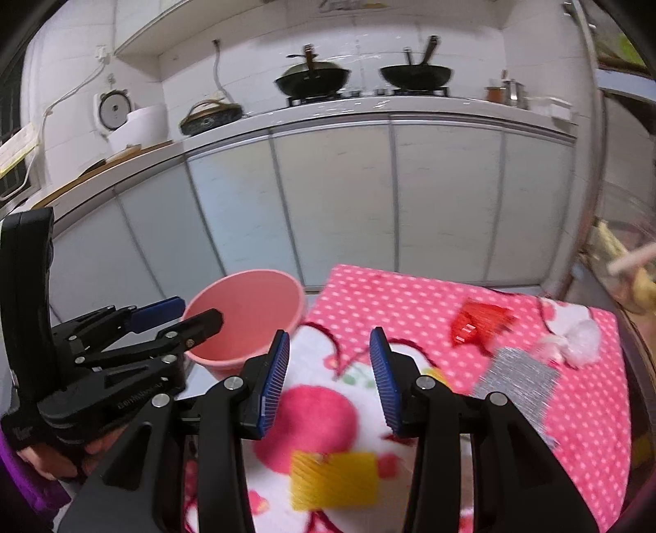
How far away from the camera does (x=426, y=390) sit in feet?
0.234

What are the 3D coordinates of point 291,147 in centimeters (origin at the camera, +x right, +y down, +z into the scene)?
(-12.3, -40.4, 75.8)

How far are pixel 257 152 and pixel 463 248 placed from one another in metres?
0.836

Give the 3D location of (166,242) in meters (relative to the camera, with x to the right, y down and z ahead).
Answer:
(-0.573, -0.096, 0.754)

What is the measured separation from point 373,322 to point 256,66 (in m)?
1.441

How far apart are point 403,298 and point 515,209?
2.460 ft

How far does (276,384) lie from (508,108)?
0.940 meters

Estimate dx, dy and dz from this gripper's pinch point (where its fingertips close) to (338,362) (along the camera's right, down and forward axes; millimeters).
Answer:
(11, 74, 157)

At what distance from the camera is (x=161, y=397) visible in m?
0.061

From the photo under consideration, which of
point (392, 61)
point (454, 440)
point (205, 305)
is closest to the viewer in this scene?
point (454, 440)

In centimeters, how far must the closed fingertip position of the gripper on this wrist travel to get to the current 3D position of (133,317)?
15.1

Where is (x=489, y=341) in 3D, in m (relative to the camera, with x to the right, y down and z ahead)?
(0.178, 0.079, 0.230)

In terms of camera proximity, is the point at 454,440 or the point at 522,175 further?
the point at 522,175

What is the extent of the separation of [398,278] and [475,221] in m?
0.626

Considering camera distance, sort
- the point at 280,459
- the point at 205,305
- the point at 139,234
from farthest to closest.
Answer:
the point at 139,234 → the point at 205,305 → the point at 280,459

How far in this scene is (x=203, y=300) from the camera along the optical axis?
429 millimetres

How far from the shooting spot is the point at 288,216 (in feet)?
2.983

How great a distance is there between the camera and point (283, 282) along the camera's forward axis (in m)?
0.447

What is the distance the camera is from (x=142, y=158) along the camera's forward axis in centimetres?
58.3

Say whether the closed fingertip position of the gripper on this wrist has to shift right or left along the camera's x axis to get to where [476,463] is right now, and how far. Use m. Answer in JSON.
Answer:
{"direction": "right", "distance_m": 0.042}

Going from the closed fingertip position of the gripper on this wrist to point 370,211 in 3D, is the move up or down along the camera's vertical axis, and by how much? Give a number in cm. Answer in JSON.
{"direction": "up", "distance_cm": 24.0}

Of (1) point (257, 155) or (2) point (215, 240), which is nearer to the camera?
(1) point (257, 155)

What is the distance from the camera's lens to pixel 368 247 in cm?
93.9

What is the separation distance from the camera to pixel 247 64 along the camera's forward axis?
99.9 centimetres

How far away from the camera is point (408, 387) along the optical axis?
0.077 m

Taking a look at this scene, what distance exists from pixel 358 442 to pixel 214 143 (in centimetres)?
96.0
